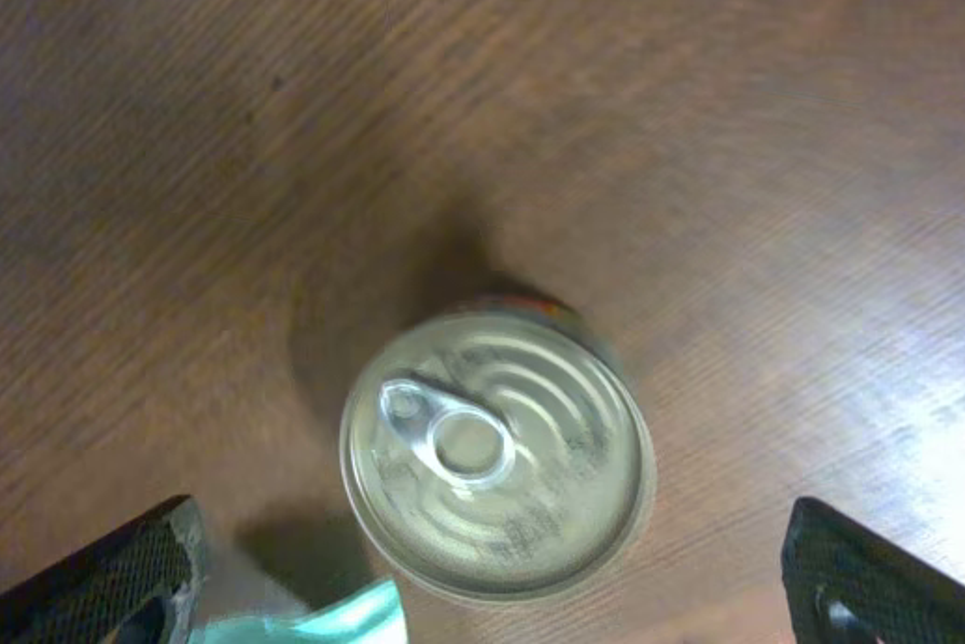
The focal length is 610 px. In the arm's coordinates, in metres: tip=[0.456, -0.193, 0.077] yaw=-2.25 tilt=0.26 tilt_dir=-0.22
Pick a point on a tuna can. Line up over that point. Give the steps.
Tuna can: pixel (501, 475)
Where the gripper would land: (523, 412)
Gap right in the image ≈ -0.005 m
Gap up in the image ≈ -0.016 m
Image right, in the arm's axes = (cos(yaw), sin(yaw)) = (cos(-2.25), sin(-2.25)) = (-0.628, -0.778)
Image up, in the arm's axes = (-sin(yaw), cos(yaw)) = (0.778, -0.628)
Move = gap right * image right + gap up * image up = -0.005 * (-0.628, -0.778) + (-0.016) * (0.778, -0.628) = (-0.009, 0.014) m
New position = tip + move = (0.456, -0.193) + (-0.009, 0.014) = (0.447, -0.179) m
Length of the move = sqrt((-0.009)^2 + 0.014^2) = 0.017 m
Lined up before the move (within 0.02 m)? 0.017 < 0.02, so yes
